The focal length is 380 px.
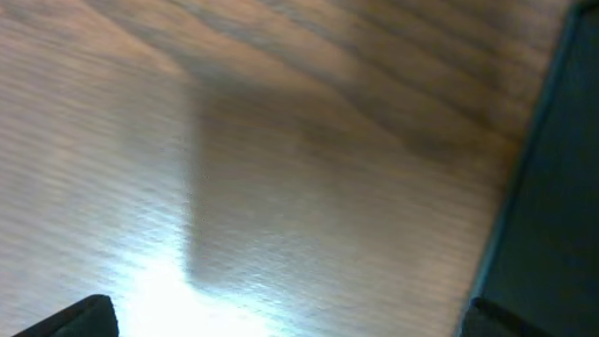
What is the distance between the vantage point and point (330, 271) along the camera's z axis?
0.490 feet

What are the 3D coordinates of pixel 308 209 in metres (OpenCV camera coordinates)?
(0.003, 0.016, 0.147)

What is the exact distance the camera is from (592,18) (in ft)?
0.457

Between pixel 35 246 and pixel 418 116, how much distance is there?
15.7 centimetres

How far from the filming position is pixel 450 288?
0.154m

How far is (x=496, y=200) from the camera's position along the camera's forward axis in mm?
153

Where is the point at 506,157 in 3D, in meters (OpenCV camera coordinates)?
(0.082, -0.004, 0.152)

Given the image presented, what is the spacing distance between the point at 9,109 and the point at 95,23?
46 mm

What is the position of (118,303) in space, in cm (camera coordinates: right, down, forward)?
(-7.2, 5.4, 14.4)

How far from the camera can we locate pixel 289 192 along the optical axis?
146 millimetres

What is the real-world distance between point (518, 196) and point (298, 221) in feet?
0.282

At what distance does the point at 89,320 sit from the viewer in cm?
8.3

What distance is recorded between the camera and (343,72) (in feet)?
0.477

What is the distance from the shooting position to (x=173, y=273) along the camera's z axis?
14.5 centimetres

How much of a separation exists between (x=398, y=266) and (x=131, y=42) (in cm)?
13.4

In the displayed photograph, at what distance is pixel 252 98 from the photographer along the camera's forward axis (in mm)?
143

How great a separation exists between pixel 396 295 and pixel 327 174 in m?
0.057

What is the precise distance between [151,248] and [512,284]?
134 millimetres
